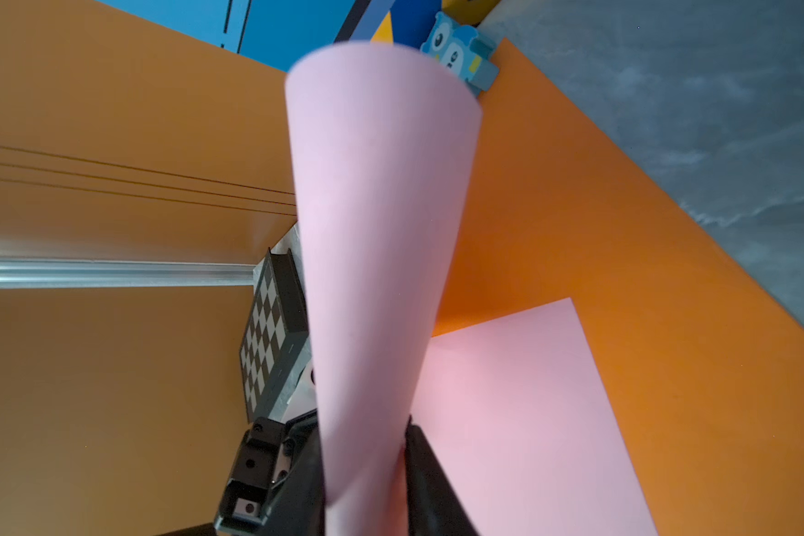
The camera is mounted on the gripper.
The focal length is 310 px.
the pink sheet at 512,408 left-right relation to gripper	Right
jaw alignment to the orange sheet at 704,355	Right: 5.4 inches, up: 0.1 inches
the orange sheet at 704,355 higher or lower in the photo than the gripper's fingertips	Higher
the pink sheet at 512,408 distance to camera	7.6 inches
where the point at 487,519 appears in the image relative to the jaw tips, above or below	Below
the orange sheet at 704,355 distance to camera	4.9 inches
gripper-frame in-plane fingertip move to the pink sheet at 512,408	Right: 3.5 inches, down: 2.8 inches
